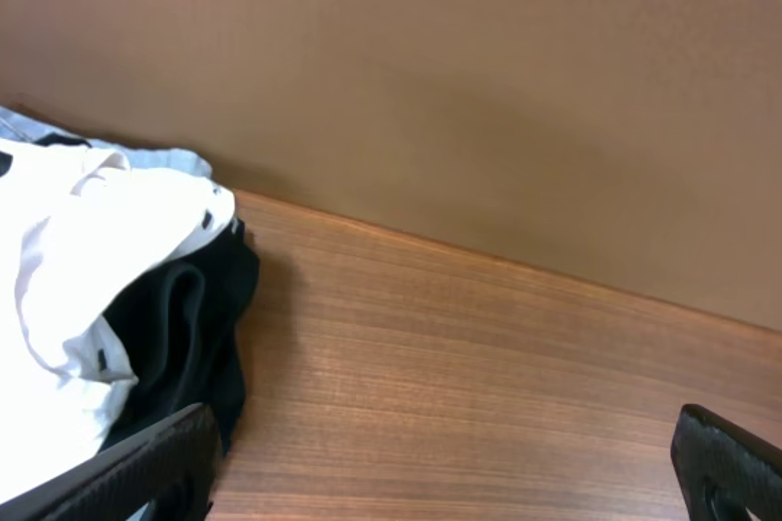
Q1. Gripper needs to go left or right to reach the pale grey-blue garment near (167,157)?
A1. Left

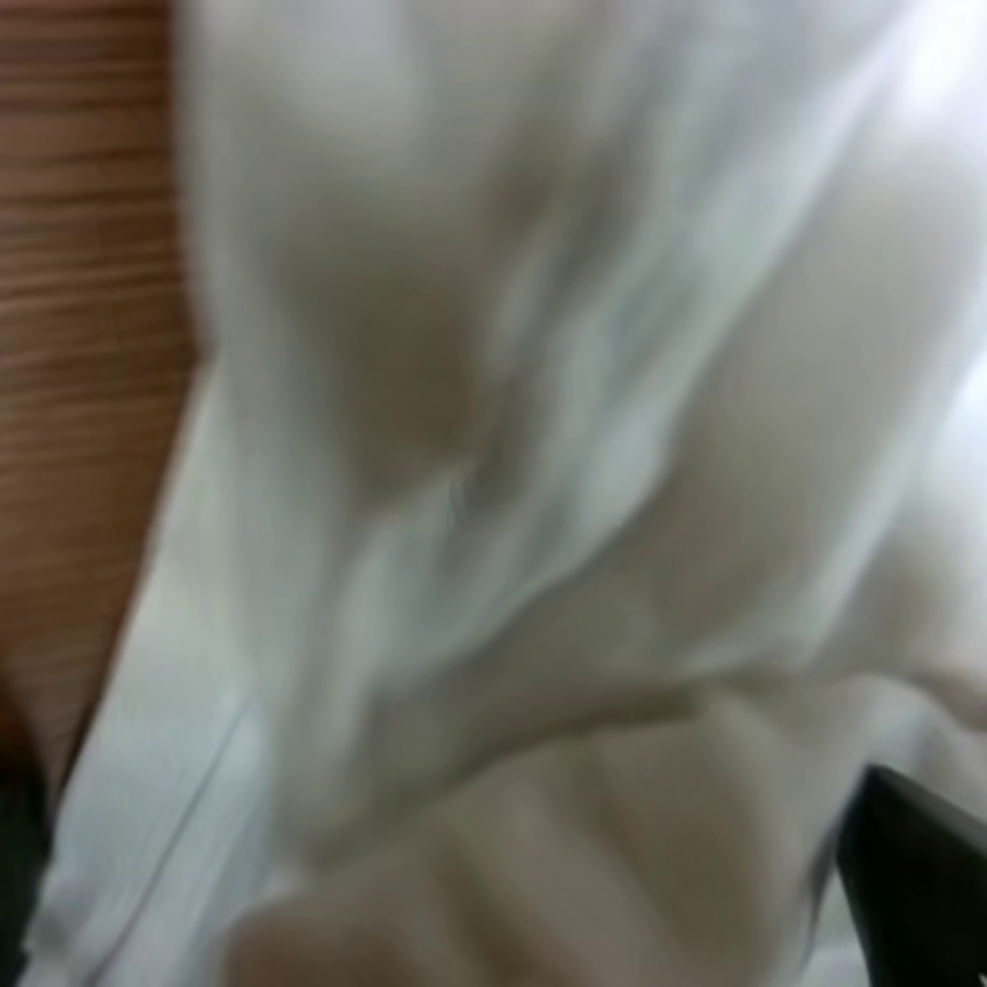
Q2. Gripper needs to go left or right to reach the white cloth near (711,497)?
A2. Right

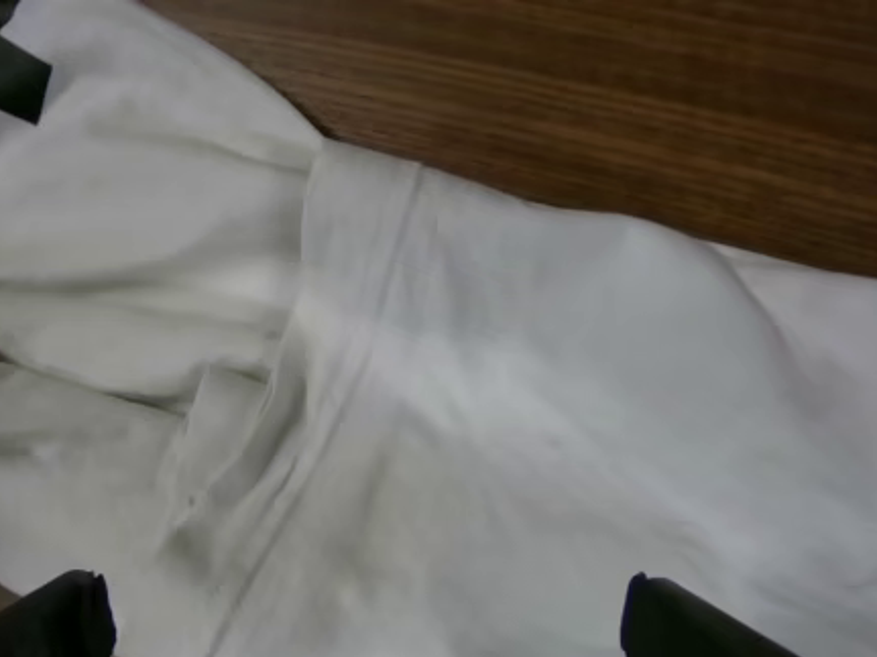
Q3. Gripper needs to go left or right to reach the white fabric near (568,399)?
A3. Right

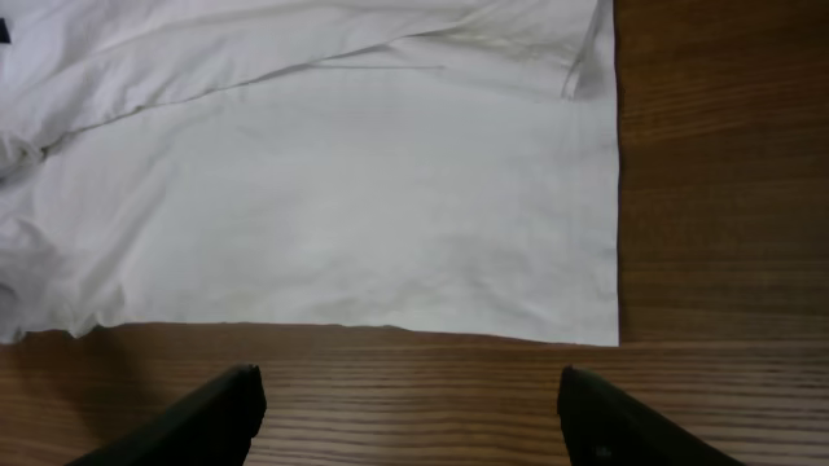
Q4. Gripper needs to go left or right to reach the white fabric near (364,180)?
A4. Left

